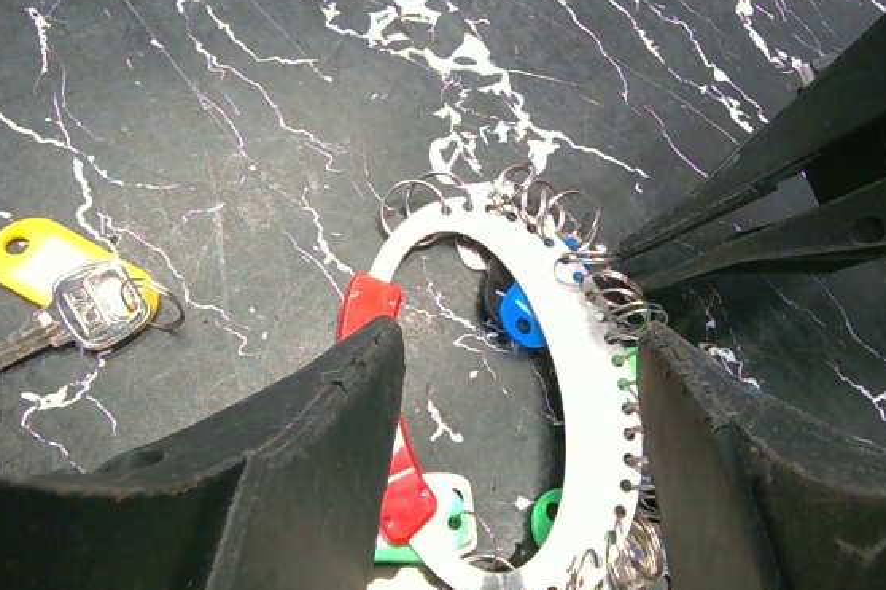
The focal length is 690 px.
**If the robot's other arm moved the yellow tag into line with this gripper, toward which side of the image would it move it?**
Right

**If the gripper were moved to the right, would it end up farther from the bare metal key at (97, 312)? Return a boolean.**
True

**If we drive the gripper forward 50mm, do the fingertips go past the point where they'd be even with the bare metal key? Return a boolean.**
True

